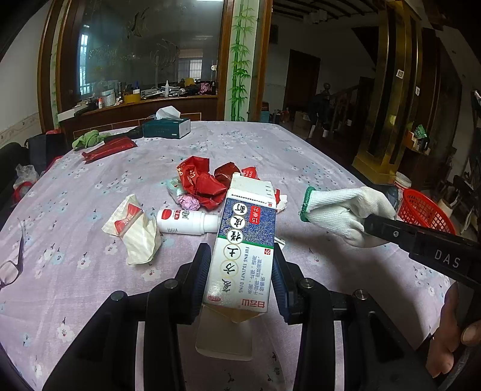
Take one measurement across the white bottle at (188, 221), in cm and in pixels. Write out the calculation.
Real size ≈ 3.0 cm
Edge pixels: (187, 234), (189, 210)
Apparent size = √((189 - 187)² + (234 - 210)²) = 24 px
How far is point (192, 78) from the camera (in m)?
0.98
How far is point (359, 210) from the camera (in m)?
0.14
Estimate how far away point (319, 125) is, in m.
3.04
